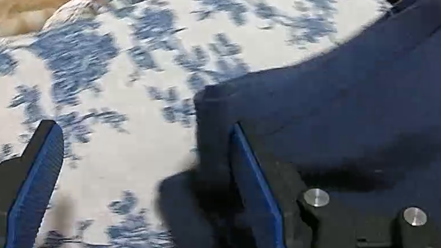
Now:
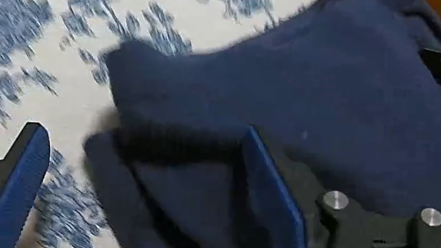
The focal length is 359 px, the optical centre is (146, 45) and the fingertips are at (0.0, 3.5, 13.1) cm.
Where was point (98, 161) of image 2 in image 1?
[173, 203]
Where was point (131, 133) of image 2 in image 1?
[212, 180]
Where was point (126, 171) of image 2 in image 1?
[202, 215]
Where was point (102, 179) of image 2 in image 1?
[177, 221]
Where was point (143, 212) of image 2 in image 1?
out of view
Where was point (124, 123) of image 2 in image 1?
[205, 170]
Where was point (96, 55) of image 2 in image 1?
[164, 93]
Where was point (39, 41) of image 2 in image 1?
[106, 78]
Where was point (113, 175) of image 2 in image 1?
[188, 218]
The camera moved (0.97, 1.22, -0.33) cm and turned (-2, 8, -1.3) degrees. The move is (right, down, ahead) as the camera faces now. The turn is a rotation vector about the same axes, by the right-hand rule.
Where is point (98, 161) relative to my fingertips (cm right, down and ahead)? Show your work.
Match in image 1: (173, 203)
Lens distortion: too large to triangulate
Depth by eye ≈ 14.6 cm
Right of the camera ≈ -2.1 cm
Down from the camera ≈ 4.9 cm
Offset = (right, down, depth) - fingertips = (-2.1, 4.9, 14.6) - (0.0, 3.5, 13.1) = (-2.1, 1.4, 1.5) cm
Between the fingers? no
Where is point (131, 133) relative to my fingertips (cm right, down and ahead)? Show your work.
Match in image 1: (212, 180)
Lens distortion: too large to triangulate
Depth by eye ≈ 13.7 cm
Right of the camera = (x - centre x) × depth / focal length = (131 - 146) × 13.7 / 359 = -0.6 cm
Down from the camera = (y - centre y) × depth / focal length = (133 - 45) × 13.7 / 359 = 3.4 cm
Offset = (right, down, depth) - fingertips = (-0.6, 3.4, 13.7) - (0.0, 3.5, 13.1) = (-0.6, -0.1, 0.6) cm
Between the fingers? maybe
